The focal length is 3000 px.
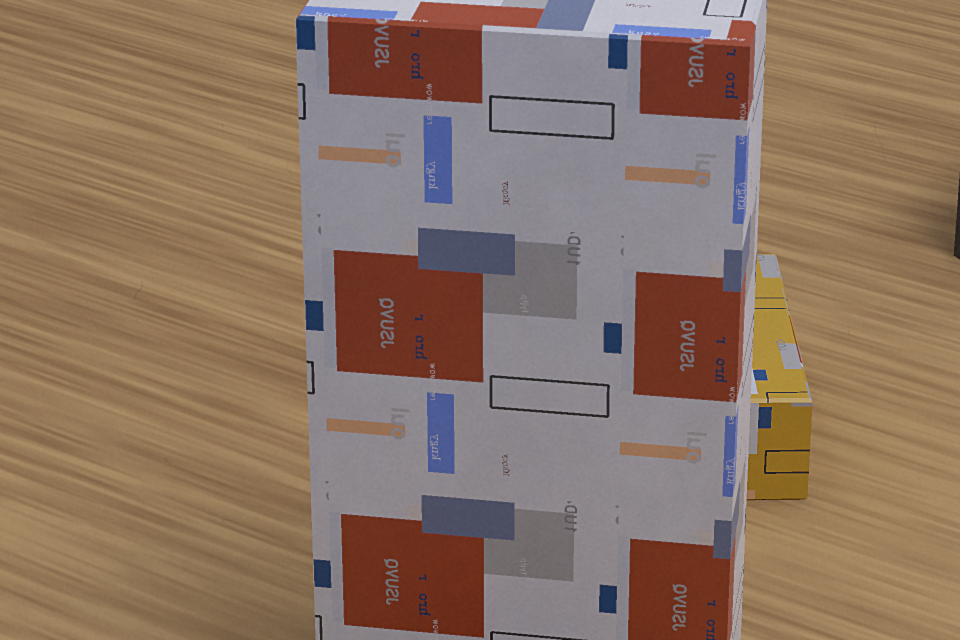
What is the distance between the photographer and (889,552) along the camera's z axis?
0.716m

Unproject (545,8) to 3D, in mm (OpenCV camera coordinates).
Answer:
(12, -58, 562)

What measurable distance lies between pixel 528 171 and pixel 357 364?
0.055 metres

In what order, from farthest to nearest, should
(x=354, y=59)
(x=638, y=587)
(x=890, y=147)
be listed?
(x=890, y=147) → (x=638, y=587) → (x=354, y=59)

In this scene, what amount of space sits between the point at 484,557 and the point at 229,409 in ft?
0.629

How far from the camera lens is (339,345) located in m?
0.588

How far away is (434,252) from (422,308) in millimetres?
12

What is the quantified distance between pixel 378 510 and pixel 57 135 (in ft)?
1.228

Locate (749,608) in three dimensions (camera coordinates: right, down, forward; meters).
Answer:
(0.062, 0.067, 0.694)

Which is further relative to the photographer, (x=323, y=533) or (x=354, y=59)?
(x=323, y=533)

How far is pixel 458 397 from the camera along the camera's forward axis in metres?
0.589

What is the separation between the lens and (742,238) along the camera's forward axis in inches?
22.18

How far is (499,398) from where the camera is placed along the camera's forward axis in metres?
0.587

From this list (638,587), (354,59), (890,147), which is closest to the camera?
(354,59)

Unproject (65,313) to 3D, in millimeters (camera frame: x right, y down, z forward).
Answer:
(-115, -2, 833)

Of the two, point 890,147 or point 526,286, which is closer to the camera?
point 526,286

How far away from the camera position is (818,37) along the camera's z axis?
3.352 feet

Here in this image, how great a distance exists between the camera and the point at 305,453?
76.1cm

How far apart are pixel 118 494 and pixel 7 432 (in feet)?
0.149

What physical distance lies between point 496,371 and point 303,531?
154 millimetres

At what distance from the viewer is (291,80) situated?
98.8 centimetres

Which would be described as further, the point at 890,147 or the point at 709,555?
the point at 890,147

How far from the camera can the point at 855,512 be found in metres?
0.733
